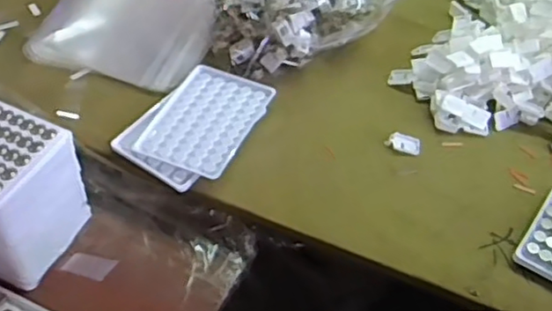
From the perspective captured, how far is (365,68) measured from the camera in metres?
0.694

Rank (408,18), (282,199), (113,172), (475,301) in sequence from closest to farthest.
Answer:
(475,301) → (282,199) → (113,172) → (408,18)

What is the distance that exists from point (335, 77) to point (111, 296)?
1.061 ft

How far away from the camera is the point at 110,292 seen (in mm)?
566

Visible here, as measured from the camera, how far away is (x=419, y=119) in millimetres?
639

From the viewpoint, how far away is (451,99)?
62.0cm

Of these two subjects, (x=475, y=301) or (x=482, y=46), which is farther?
(x=482, y=46)

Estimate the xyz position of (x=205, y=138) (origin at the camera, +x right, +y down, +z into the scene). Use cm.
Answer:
(-6.8, -1.6, 61.4)

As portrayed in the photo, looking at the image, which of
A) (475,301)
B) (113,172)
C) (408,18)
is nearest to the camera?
(475,301)

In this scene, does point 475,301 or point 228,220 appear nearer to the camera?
point 475,301

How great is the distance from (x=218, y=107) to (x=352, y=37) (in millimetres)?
173

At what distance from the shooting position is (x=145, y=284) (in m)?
0.575

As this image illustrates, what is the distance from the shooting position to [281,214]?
22.35 inches

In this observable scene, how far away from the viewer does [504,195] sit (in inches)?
23.03

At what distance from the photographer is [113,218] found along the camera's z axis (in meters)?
0.625

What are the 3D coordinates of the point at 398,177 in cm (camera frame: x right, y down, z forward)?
(11.8, 2.1, 59.2)

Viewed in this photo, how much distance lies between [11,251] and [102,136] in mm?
143

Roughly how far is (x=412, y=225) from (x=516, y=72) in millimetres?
203

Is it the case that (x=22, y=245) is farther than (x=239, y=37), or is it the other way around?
(x=239, y=37)

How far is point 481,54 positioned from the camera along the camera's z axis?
0.623 m

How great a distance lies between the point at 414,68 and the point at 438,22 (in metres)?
0.094

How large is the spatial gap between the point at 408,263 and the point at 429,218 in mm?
56

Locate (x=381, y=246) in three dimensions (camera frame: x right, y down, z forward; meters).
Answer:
(0.094, 0.081, 0.545)
